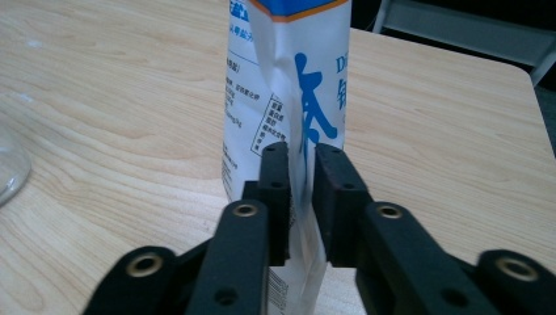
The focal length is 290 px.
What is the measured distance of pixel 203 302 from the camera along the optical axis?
4.6 centimetres

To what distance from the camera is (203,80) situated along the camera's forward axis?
0.307 m

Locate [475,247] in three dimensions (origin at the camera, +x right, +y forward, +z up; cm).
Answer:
(12.9, 18.5, -5.9)

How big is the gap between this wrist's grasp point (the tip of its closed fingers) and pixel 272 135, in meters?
0.019

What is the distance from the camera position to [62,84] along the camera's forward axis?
291 millimetres

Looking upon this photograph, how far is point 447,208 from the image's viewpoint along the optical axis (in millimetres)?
206

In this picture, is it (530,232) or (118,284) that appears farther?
(530,232)

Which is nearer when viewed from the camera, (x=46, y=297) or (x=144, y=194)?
(x=46, y=297)

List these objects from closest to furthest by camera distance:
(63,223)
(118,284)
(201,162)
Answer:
(118,284) < (63,223) < (201,162)

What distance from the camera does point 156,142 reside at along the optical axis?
9.37 inches

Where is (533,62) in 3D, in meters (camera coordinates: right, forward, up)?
(1.108, 1.229, 0.412)

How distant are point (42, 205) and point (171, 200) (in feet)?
0.278

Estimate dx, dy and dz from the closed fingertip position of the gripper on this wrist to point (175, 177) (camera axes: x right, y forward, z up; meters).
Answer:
(-0.086, 0.101, -0.009)

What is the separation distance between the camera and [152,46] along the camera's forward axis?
35.8 centimetres

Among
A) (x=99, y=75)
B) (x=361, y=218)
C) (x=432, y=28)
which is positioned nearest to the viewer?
(x=361, y=218)

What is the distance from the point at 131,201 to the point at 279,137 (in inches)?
5.48

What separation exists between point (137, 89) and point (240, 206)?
0.885 ft

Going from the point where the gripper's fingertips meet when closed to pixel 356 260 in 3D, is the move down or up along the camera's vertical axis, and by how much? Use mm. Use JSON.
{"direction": "down", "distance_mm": 22}

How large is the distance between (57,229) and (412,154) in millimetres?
268

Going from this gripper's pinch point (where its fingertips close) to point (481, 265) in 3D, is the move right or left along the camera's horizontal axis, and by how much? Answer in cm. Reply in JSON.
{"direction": "right", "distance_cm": 3.1}

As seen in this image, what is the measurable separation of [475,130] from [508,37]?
1.339m

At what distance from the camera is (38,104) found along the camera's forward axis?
0.876ft

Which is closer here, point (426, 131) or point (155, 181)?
point (155, 181)

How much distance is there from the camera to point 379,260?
0.060m

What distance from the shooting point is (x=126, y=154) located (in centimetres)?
22.8

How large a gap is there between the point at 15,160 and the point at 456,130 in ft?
1.231

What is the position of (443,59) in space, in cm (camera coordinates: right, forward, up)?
(21.7, 37.0, 12.7)
